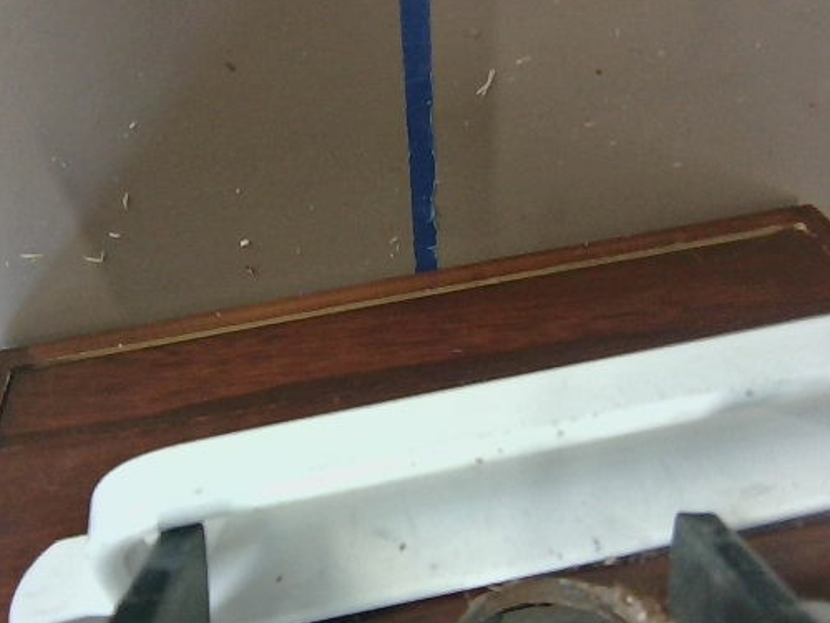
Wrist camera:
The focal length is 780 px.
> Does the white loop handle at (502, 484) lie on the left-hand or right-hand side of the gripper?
Right
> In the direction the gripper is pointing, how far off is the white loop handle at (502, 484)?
Approximately 1.4 centimetres
